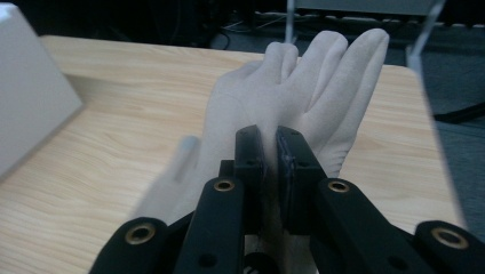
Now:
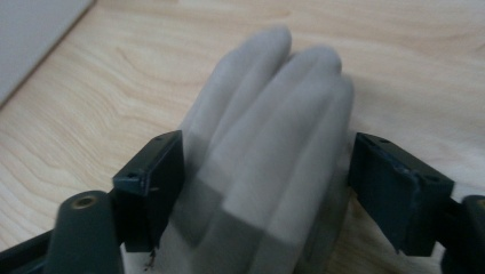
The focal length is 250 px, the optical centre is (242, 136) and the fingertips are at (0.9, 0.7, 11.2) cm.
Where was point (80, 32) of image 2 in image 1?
[75, 124]
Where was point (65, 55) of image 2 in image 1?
[65, 137]
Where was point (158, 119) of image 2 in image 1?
[139, 167]
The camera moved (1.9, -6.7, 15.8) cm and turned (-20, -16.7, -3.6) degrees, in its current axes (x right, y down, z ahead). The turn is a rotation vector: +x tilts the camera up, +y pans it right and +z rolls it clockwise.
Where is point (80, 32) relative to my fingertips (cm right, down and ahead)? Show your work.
Same point in image 1: (75, 124)
Lens distortion: small
Without the rotation = (75, 124) rotated by (20, 16.7, 3.6) degrees = (161, 31)
Parallax in x = 161 - 80 = 81 px
Pixels from centre = 161 - 242 = -81 px
Depth = (focal length × move right - pixels from centre × move ahead) / parallax = (250 × 1.9 - (-81) × 15.8) / 81 = (475 - (-1279.8)) / 81 = 1754.8 / 81 = 21.7 cm
Right of the camera ≈ -14.2 cm
Down from the camera ≈ -9.2 cm
Offset = (right, down, depth) - fingertips = (-14.2, -9.2, 21.7) - (0.9, 0.7, 11.2) = (-15.1, -9.9, 10.5) cm
Is that point where the fingertips would close? no
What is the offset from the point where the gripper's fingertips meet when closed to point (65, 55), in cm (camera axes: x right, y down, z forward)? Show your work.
Same point in image 1: (65, 137)
Lens distortion: small
Without the rotation = (65, 137) rotated by (20, 16.7, 3.6) degrees = (154, 44)
Parallax in x = 154 - 65 = 89 px
Pixels from centre = 154 - 242 = -88 px
Depth = (focal length × move right - pixels from centre × move ahead) / parallax = (250 × 1.9 - (-88) × 15.8) / 89 = (475 - (-1390.4)) / 89 = 1865.4 / 89 = 21.0 cm
Right of the camera ≈ -15.0 cm
Down from the camera ≈ -6.9 cm
Offset = (right, down, depth) - fingertips = (-15.0, -6.9, 21.0) - (0.9, 0.7, 11.2) = (-15.9, -7.6, 9.8) cm
Is that point where the fingertips would close? no
